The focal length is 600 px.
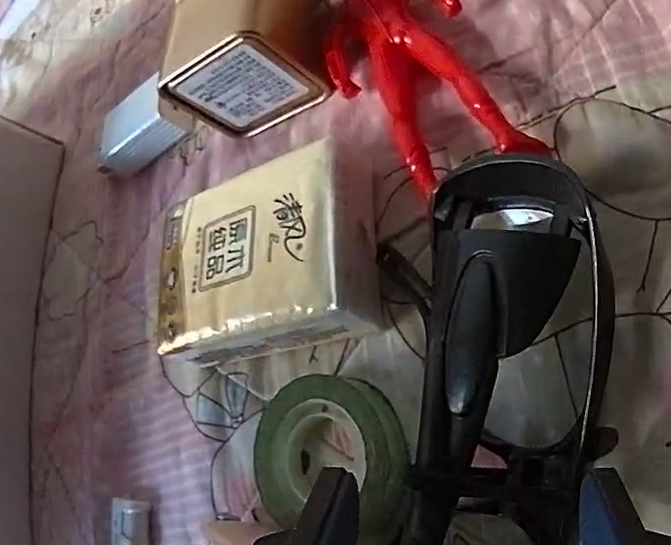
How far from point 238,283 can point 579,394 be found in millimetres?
98

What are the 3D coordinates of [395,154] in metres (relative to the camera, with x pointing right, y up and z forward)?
(0.017, 0.036, 0.180)

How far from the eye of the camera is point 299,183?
17.0cm

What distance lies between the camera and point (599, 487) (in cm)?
9.5

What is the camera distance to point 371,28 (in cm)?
18.9

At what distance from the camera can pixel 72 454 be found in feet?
0.824

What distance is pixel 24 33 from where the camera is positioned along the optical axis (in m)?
0.480

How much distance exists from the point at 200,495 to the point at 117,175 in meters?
0.159

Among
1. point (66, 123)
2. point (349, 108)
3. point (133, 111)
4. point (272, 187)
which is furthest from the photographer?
point (66, 123)

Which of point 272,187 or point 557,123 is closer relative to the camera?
point 557,123

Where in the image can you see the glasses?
(491,443)

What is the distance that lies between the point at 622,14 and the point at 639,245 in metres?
0.072

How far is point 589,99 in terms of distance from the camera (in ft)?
0.485

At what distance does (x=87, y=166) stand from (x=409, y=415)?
0.234 metres

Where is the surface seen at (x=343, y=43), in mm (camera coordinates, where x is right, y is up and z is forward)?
(0, 78, 197)

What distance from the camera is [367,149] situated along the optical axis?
18.7 centimetres

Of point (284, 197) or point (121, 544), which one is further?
point (121, 544)

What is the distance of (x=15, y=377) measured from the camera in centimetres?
28.4
